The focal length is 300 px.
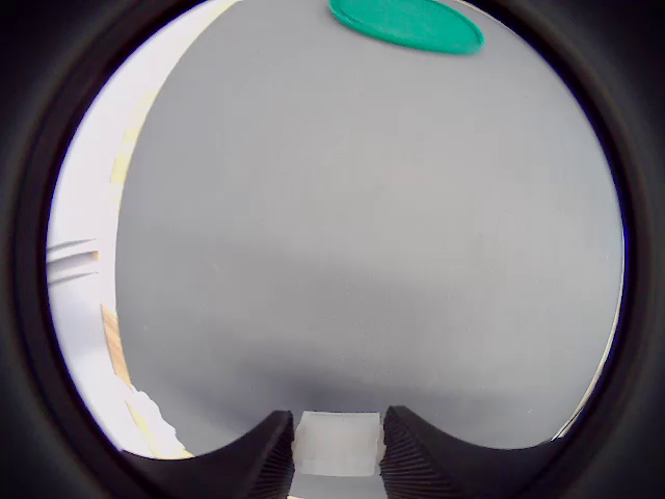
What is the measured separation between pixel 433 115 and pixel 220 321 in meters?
0.11

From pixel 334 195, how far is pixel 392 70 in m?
0.06

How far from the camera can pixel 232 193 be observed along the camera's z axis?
0.10m

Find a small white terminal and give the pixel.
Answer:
(337, 441)

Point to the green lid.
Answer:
(405, 22)

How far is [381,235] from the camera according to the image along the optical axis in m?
0.09

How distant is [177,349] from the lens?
11.1 cm

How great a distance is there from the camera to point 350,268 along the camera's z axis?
97 millimetres

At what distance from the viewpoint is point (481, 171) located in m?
0.09

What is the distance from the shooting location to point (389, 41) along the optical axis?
83 millimetres

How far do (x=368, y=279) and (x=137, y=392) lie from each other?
0.586 ft

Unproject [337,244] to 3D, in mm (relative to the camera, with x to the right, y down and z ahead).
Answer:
(0, -4, 97)

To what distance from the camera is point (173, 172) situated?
4.04 inches

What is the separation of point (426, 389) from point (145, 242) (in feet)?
0.45

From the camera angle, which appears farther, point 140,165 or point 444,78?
point 140,165

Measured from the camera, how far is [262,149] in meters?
0.10

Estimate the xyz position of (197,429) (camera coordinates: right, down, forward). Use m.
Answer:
(-0.081, 0.102, 0.117)

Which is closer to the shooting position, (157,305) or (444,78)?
(444,78)
